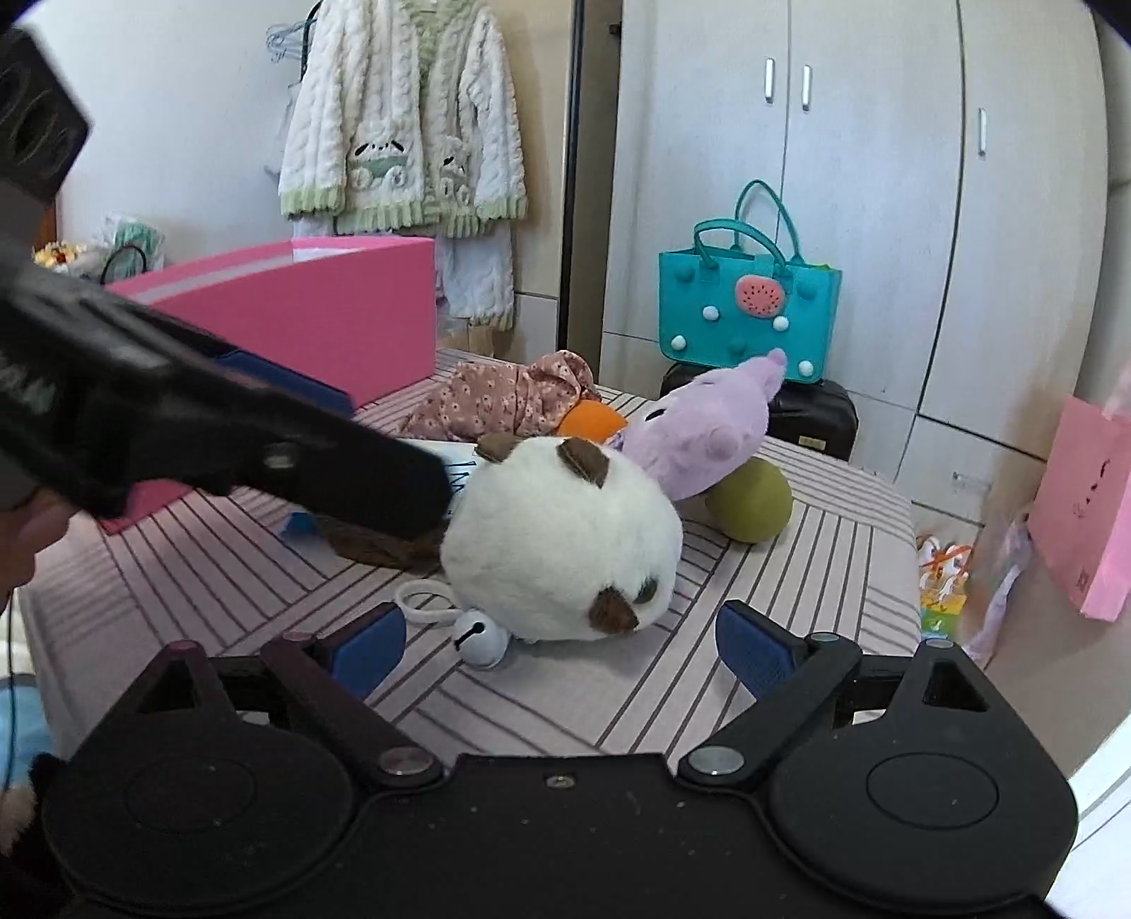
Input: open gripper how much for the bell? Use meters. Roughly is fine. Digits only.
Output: 0.02
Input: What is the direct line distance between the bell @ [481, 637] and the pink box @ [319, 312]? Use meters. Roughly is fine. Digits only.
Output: 0.24
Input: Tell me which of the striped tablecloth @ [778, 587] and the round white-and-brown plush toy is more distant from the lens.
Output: striped tablecloth
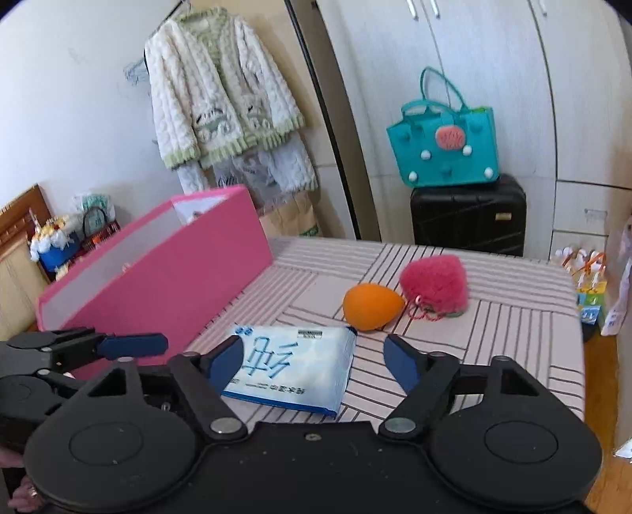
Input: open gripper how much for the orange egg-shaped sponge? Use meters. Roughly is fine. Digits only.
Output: 0.05
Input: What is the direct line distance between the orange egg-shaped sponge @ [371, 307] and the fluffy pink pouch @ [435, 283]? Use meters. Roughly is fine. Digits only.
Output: 0.06
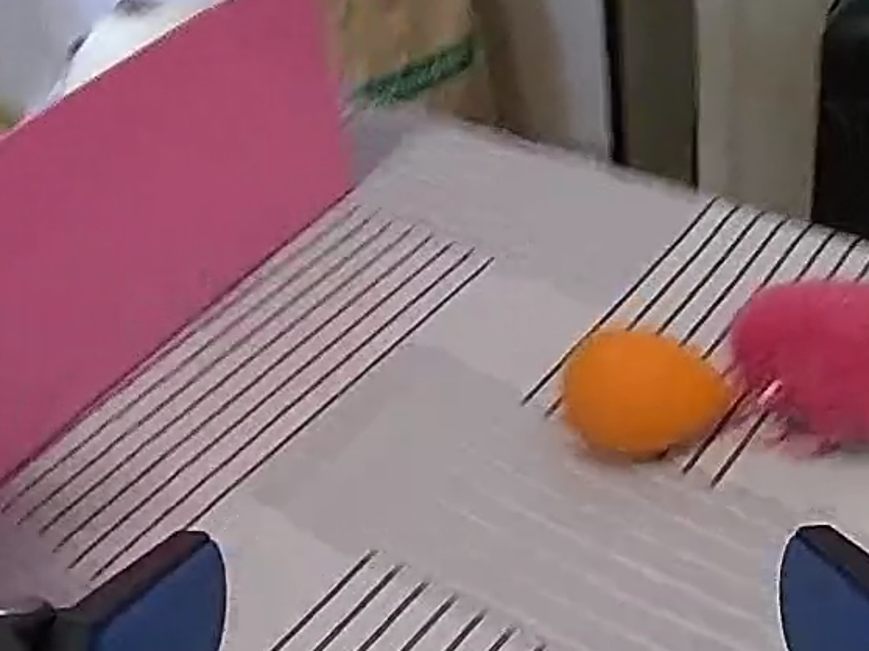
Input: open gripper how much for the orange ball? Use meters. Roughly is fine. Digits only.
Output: 0.05
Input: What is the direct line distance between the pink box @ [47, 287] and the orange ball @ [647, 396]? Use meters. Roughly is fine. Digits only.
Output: 0.20
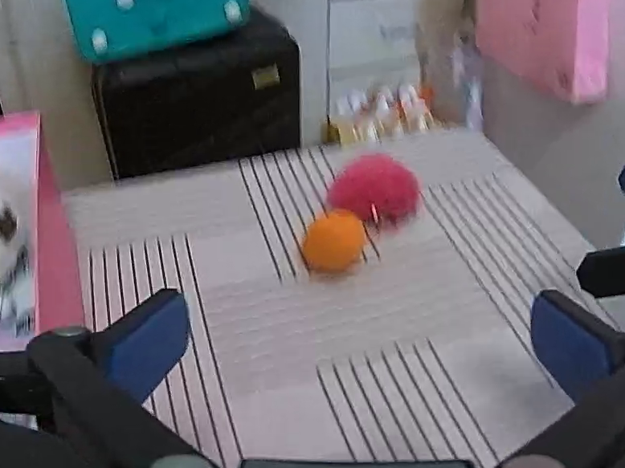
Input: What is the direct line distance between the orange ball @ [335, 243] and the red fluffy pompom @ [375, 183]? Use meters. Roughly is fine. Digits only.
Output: 0.06
